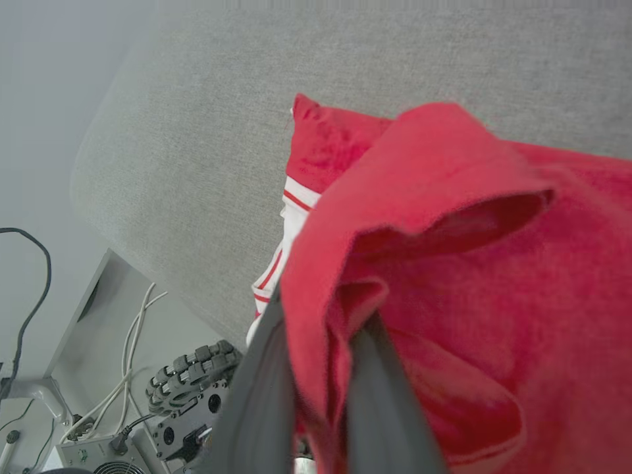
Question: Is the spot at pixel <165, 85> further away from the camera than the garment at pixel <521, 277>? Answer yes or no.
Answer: Yes.

